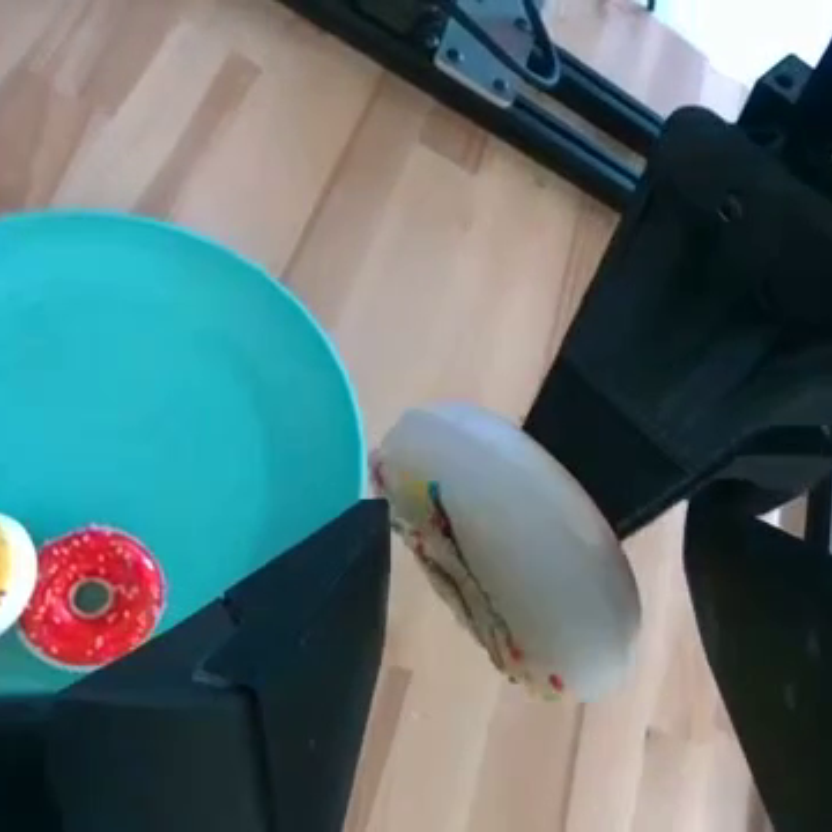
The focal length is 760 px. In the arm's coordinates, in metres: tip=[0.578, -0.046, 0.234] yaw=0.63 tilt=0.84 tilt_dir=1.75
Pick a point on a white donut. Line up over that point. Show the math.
White donut: at (511, 576)
Spot straight below the gripper: (557, 539)
Offset right in the image ~ -0.009 m
Offset up in the image ~ -0.006 m
Image right, in the arm's axes = (cos(yaw), sin(yaw)) = (cos(0.63), sin(0.63)) = (0.808, 0.589)
Image up, in the arm's axes = (-sin(yaw), cos(yaw)) = (-0.589, 0.808)
Move = offset right * image right + offset up * image up = -0.009 * (0.808, 0.589) + (-0.006) * (-0.589, 0.808) = (-0.004, -0.010) m
Goal = tip + move = (0.578, -0.046) + (-0.004, -0.010) = (0.574, -0.056) m
Length of the move = sqrt((-0.004)**2 + (-0.010)**2) = 0.011 m
Lined up to begin with (within 0.02 m)? 0.011 < 0.02, so yes
